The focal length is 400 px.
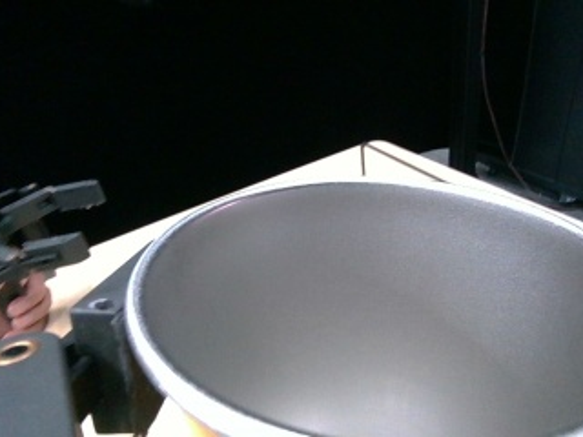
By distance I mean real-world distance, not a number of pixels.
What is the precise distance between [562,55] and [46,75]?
1.485 meters

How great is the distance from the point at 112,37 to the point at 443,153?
1.377 m

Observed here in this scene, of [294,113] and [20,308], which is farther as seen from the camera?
[294,113]

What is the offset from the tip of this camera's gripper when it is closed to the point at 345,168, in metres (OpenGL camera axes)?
(0.063, 0.082, -0.485)

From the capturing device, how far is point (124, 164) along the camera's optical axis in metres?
1.012

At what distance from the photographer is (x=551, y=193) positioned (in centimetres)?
148.4

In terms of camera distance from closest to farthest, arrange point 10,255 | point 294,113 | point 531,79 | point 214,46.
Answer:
point 10,255 → point 214,46 → point 294,113 → point 531,79

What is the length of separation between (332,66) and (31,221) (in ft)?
3.404

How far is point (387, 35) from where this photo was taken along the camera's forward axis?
129.9 centimetres

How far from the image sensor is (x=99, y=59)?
0.907m

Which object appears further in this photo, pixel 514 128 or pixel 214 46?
pixel 514 128

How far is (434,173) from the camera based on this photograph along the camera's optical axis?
0.535 meters

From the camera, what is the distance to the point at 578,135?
1.314 metres

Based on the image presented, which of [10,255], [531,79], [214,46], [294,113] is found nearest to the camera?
[10,255]

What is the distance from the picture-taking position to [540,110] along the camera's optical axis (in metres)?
1.377

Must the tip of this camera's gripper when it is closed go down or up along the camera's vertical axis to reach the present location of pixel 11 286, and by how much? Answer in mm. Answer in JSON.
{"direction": "down", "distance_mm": 55}

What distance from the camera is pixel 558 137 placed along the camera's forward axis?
4.502ft

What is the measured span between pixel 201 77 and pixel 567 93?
3.981ft

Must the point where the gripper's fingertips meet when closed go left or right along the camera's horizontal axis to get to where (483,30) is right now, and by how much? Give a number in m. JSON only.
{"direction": "right", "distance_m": 0.653}

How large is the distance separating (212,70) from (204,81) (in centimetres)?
3.4

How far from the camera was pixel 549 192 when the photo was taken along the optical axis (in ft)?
4.884

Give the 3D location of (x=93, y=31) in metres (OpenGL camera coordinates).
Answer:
(-0.421, 0.401, -0.886)

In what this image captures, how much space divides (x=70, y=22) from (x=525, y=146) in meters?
1.519

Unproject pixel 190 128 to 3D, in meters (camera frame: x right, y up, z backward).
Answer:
(-0.262, 0.236, -1.064)

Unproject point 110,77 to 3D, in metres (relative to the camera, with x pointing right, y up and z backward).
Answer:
(-0.406, 0.318, -0.928)

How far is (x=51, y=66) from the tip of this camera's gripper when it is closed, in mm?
977

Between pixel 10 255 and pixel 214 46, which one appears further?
pixel 214 46
